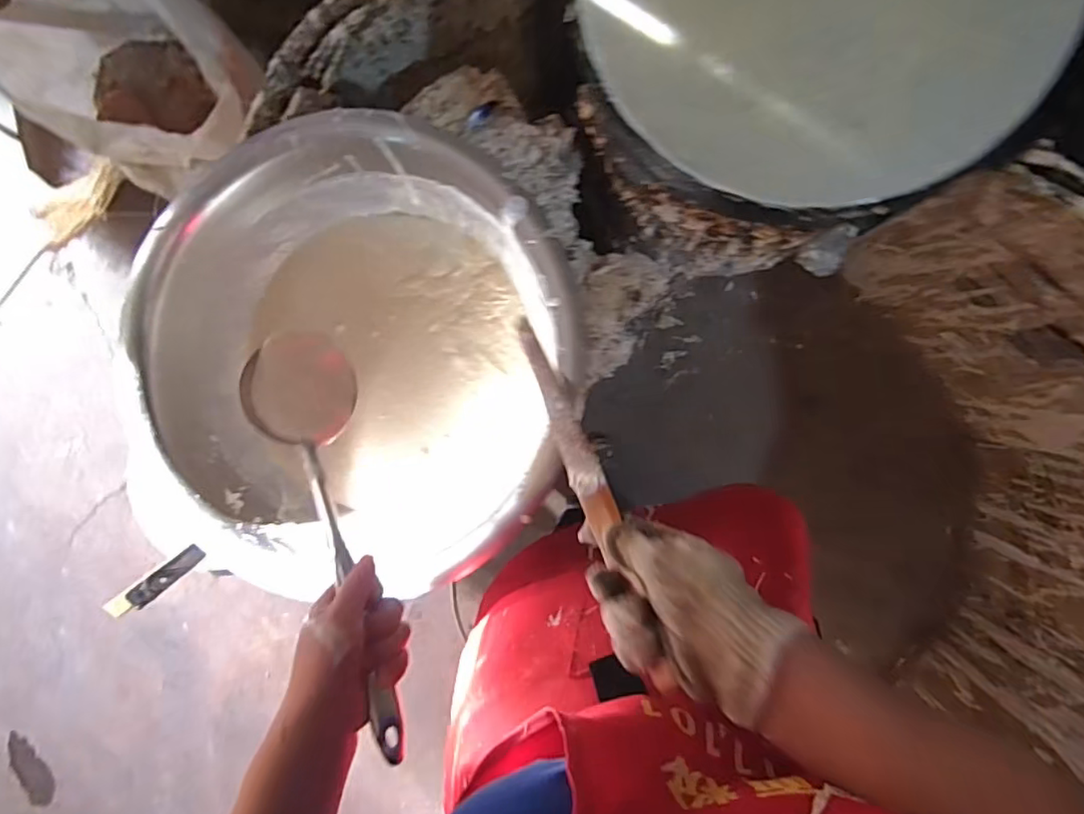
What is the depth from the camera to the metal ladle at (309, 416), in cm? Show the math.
Edges: (328, 338), (385, 760)
True span across the view ≈ 33.6 cm
Apparent span = √((385 − 328)² + (760 − 338)²) = 426 px
Focal length ≈ 590 px
Depth = focal length × true span ÷ apparent span = 590 × 33.6 ÷ 426 = 46.5 cm
